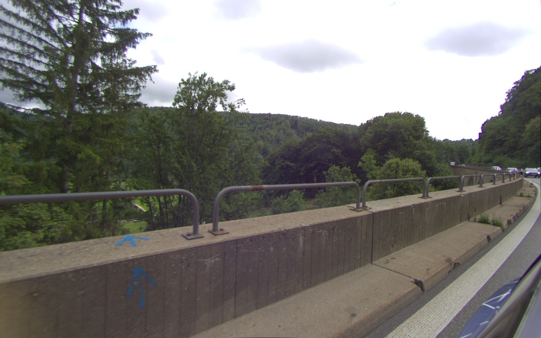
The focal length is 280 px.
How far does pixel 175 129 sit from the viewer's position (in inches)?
840

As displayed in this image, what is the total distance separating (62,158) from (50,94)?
4.23 metres

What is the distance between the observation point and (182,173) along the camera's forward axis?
18777 mm

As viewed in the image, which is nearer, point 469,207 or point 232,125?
point 469,207

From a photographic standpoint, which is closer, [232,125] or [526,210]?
[526,210]

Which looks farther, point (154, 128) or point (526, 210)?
point (154, 128)

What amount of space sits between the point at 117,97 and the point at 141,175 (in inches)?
195

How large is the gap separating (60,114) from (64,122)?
1864 mm

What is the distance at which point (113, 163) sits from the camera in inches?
806

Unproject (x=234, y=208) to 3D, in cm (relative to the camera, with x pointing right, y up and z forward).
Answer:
(-240, -301, 2046)

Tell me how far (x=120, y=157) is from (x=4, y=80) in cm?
792

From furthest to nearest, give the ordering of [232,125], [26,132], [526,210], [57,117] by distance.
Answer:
[232,125], [57,117], [26,132], [526,210]

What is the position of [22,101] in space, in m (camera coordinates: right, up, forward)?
(-13.62, 3.45, 15.56)

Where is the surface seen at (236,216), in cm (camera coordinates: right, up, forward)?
(-266, -427, 2463)

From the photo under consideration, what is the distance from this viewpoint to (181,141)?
23748 millimetres

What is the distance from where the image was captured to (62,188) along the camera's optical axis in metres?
14.4

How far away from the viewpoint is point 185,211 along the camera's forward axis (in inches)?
865

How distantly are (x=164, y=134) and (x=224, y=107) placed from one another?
5.39 meters

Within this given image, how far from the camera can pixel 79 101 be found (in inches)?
566

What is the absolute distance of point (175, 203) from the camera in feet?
74.1

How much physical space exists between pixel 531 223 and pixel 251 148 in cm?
1865

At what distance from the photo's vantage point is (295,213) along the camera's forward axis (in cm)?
7955

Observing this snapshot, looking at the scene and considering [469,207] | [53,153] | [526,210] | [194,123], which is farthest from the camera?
[194,123]
